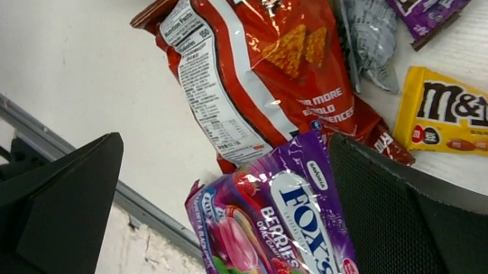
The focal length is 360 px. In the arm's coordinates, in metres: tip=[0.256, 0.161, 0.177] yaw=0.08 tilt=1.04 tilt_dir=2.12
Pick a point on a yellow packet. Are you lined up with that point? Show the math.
Yellow packet: pixel (446, 115)
Spot straight below the gripper: (328, 116)
Error right in the picture: about 0.068 m
Error up in the picture: about 0.003 m
Picture right, in the arm's axes = (cos(yaw), sin(yaw)) = (cos(0.08), sin(0.08)) = (0.997, 0.080)
Picture up, in the arm's axes = (-sin(yaw), cos(yaw)) = (-0.080, 0.997)
Move = error right * picture right + error up * picture up = 0.068 * (0.997, 0.080) + 0.003 * (-0.080, 0.997) = (0.068, 0.008) m
Goal = tip + move = (0.256, 0.161) + (0.068, 0.008) = (0.324, 0.169) m
Distance to move = sqrt(0.068^2 + 0.008^2) = 0.068 m
Lined up (within 0.02 m)? 0.068 >= 0.02, so no
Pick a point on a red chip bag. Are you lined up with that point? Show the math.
Red chip bag: pixel (244, 30)
Spot straight below the gripper: (328, 116)
Error right in the picture: about -0.051 m
Error up in the picture: about 0.060 m
Picture right, in the arm's axes = (cos(yaw), sin(yaw)) = (cos(0.08), sin(0.08)) = (0.997, 0.080)
Picture up, in the arm's axes = (-sin(yaw), cos(yaw)) = (-0.080, 0.997)
Move = error right * picture right + error up * picture up = -0.051 * (0.997, 0.080) + 0.060 * (-0.080, 0.997) = (-0.056, 0.056) m
Goal = tip + move = (0.256, 0.161) + (-0.056, 0.056) = (0.200, 0.217) m
Distance to move = sqrt((-0.056)^2 + 0.056^2) = 0.079 m
Lined up (within 0.02 m)? 0.079 >= 0.02, so no
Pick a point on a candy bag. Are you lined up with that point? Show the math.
Candy bag: pixel (268, 223)
Spot straight below the gripper: (328, 116)
Error right in the picture: about -0.057 m
Error up in the picture: about -0.092 m
Picture right, in the arm's axes = (cos(yaw), sin(yaw)) = (cos(0.08), sin(0.08)) = (0.997, 0.080)
Picture up, in the arm's axes = (-sin(yaw), cos(yaw)) = (-0.080, 0.997)
Move = error right * picture right + error up * picture up = -0.057 * (0.997, 0.080) + (-0.092) * (-0.080, 0.997) = (-0.049, -0.096) m
Goal = tip + move = (0.256, 0.161) + (-0.049, -0.096) = (0.207, 0.065) m
Distance to move = sqrt((-0.049)^2 + (-0.096)^2) = 0.108 m
Lined up (within 0.02 m)? 0.108 >= 0.02, so no
